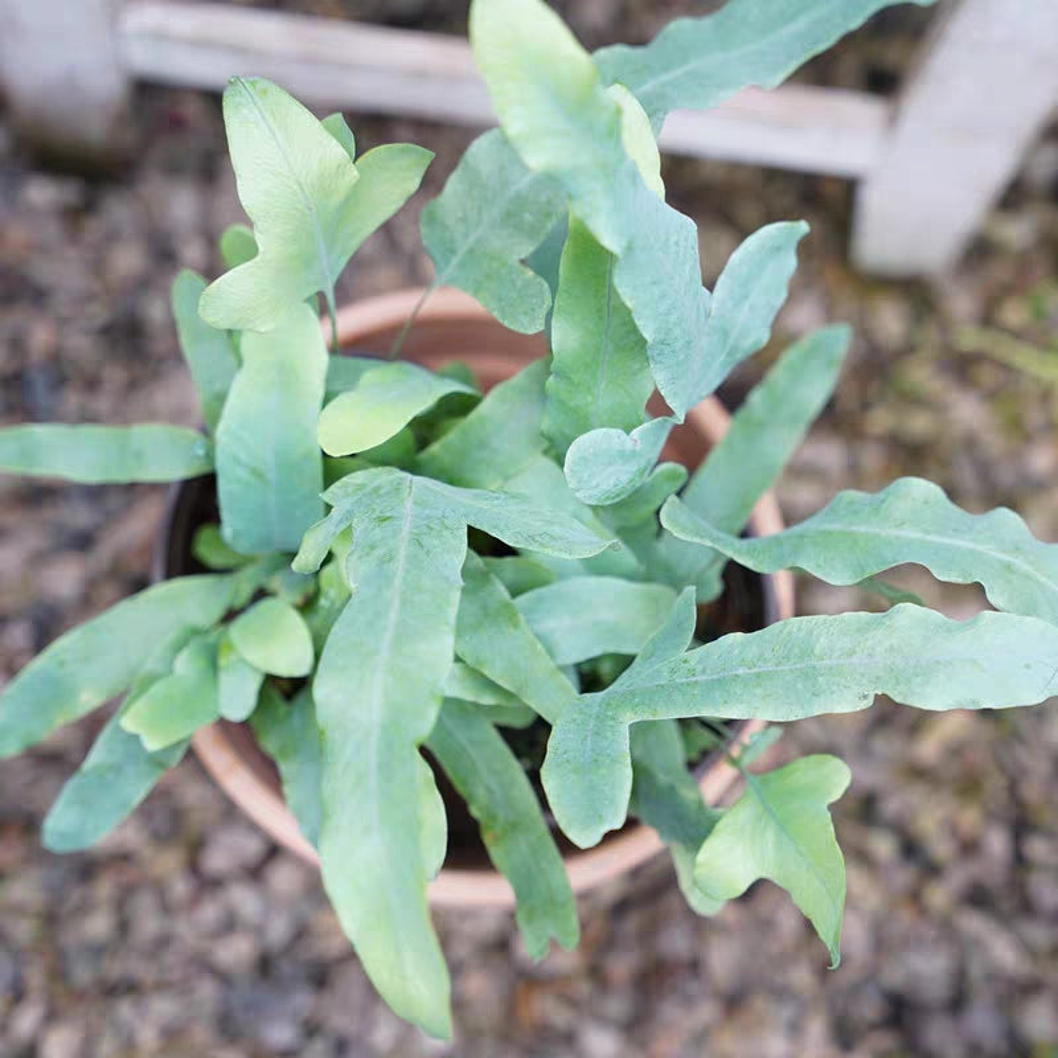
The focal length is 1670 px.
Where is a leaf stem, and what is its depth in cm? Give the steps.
Pixel: (410, 322)
Endpoints: (389, 359), (435, 279)
Size in pixels = √((435 - 389)² + (359 - 279)²) = 92 px
Physical size ≈ 3.2 cm
Depth = focal length × physical size / size in pixels = 1670 × 3.2 / 92 = 58.1 cm
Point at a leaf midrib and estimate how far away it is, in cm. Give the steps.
Pixel: (299, 185)
Endpoints: (241, 80), (331, 299)
Size in pixels = √((331 - 241)² + (299 - 80)²) = 237 px
Physical size ≈ 6.8 cm
Depth = focal length × physical size / size in pixels = 1670 × 6.8 / 237 = 47.9 cm
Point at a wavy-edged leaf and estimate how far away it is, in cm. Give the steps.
Pixel: (388, 737)
Endpoints: (392, 1007), (396, 471)
Size in pixels = √((396 - 392)² + (1007 - 471)²) = 536 px
Physical size ≈ 14.3 cm
Depth = focal length × physical size / size in pixels = 1670 × 14.3 / 536 = 44.6 cm
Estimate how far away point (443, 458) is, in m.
0.546
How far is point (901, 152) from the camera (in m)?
0.769
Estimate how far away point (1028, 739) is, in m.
0.783
